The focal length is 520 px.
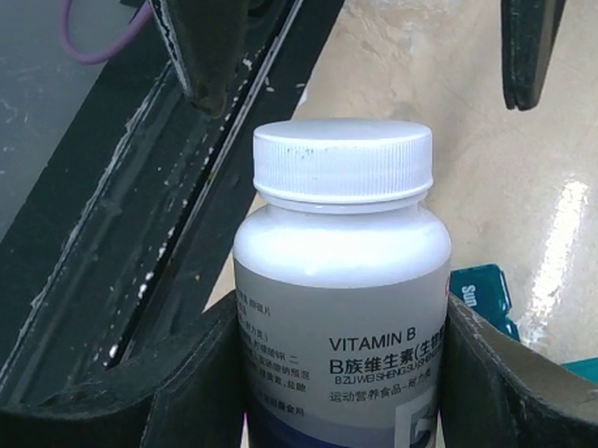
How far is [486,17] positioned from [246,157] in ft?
0.625

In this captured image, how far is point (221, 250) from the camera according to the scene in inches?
13.16

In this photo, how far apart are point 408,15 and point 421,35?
21 millimetres

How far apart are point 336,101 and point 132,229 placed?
0.159 meters

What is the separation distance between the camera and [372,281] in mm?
98

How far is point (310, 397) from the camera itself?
0.106 meters

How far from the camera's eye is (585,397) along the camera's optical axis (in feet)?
0.232

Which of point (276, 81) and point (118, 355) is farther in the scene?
point (276, 81)

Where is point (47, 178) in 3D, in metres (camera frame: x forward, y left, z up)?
(0.371, 0.172, 0.031)

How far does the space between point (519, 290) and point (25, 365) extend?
30.1cm

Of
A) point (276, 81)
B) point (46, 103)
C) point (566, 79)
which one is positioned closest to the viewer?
point (566, 79)

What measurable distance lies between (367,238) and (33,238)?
1.046ft

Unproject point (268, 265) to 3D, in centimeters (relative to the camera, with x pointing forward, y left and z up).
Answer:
(10.4, 0.6, -0.8)

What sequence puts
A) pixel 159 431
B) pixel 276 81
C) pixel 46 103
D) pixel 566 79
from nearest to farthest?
pixel 159 431 → pixel 566 79 → pixel 276 81 → pixel 46 103

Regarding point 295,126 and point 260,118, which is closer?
point 295,126

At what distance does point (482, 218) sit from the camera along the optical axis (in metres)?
0.299

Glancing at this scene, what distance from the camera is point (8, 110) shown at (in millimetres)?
400

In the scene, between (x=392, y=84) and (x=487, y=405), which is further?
(x=392, y=84)

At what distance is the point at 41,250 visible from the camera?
0.352 m

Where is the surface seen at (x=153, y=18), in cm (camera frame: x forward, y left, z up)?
(39.9, 10.8, 15.3)

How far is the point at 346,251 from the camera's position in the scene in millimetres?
99

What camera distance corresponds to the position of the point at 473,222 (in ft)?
0.982

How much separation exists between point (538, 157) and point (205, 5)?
24.0 cm
